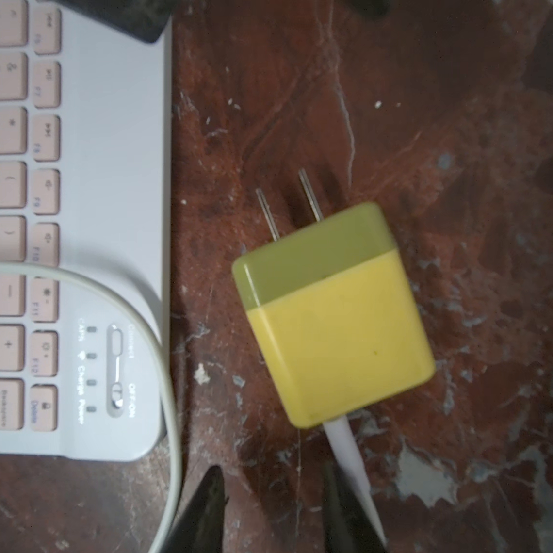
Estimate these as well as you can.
The width of the yellow charger block is 1.6 inches.
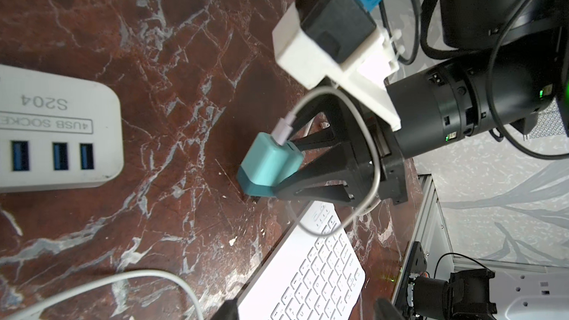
The width of the teal charger block is 1.4 inches.
